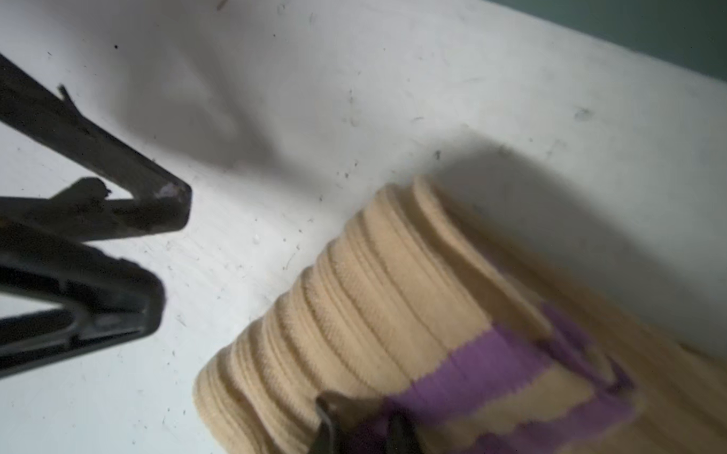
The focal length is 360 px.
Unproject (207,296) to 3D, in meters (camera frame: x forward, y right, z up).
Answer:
(0.145, -0.063, -0.026)

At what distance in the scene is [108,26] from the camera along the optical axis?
16.8cm

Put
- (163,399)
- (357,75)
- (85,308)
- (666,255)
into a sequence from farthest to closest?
1. (163,399)
2. (357,75)
3. (666,255)
4. (85,308)

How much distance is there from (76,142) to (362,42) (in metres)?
0.087

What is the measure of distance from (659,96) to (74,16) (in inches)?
9.56

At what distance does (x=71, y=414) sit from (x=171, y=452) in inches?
2.58

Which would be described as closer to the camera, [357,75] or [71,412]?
[357,75]

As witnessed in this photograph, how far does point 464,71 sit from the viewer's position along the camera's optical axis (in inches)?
4.26

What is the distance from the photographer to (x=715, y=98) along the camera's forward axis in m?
0.087

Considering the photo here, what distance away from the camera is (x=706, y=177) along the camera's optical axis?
0.088m

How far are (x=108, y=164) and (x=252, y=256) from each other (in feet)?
0.178

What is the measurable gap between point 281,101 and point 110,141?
0.185 ft

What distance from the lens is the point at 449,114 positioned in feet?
0.360

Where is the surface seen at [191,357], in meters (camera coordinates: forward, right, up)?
(0.148, -0.071, -0.050)

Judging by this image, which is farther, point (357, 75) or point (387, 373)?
point (357, 75)

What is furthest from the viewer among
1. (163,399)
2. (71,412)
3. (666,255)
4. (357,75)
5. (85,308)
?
(71,412)

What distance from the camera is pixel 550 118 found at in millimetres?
100

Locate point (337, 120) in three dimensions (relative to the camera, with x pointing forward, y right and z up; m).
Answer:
(0.124, -0.009, 0.034)

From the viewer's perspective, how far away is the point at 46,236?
0.211ft

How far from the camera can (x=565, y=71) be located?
0.099m

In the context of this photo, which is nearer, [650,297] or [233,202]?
[650,297]

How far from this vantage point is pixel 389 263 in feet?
0.261

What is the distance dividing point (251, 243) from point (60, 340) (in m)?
0.069
